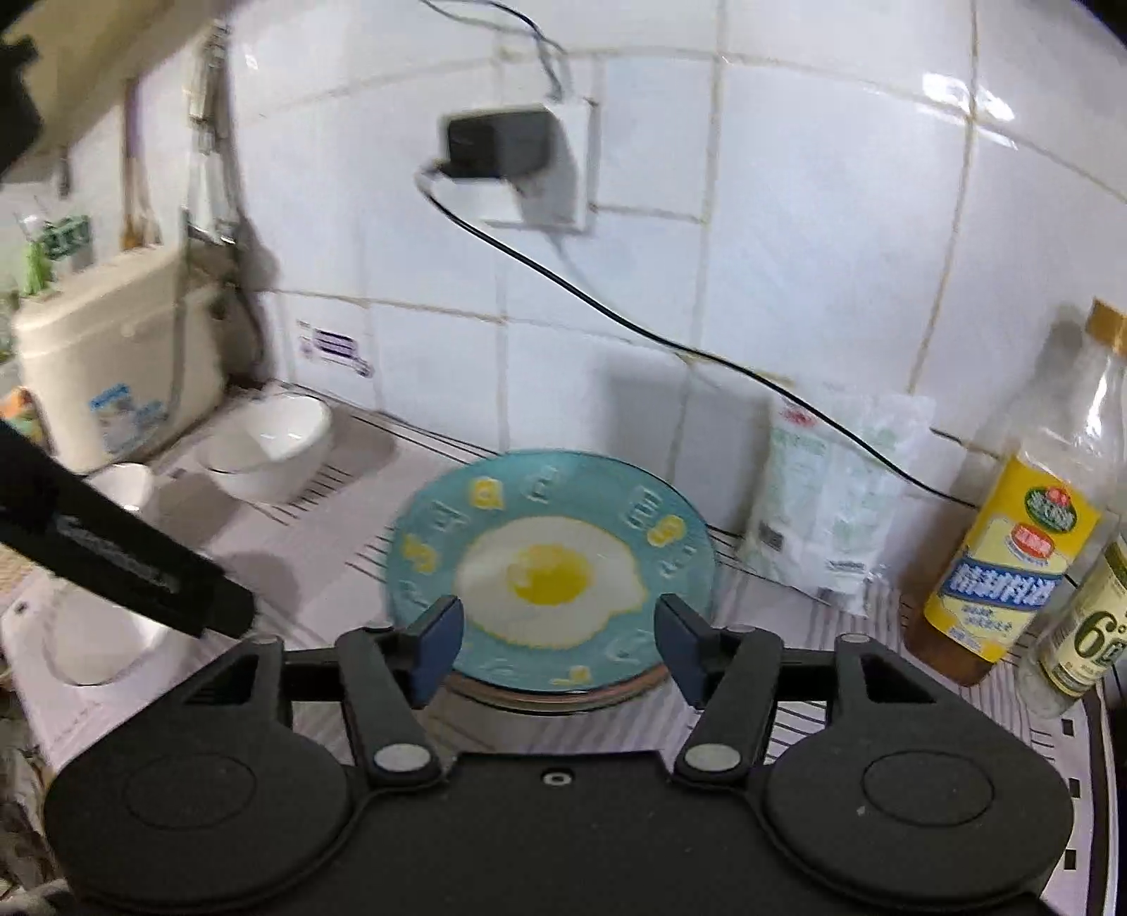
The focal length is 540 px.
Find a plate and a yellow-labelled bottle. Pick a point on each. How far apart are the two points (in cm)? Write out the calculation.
Plate: at (557, 552), depth ≈ 34.2 cm
Yellow-labelled bottle: at (956, 615), depth ≈ 25.0 cm
Gap in the image plane ≈ 24.7 cm
Depth gap = 34.2 - 25.0 = 9.2 cm
Distance = √(gap in the image plane² + depth gap²) = √(24.7² + 9.2²) = 26.4 cm
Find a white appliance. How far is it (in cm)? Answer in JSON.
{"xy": [119, 389], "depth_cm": 39.3}
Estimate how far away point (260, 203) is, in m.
0.438
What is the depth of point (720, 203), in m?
0.271
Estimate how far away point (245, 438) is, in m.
0.423
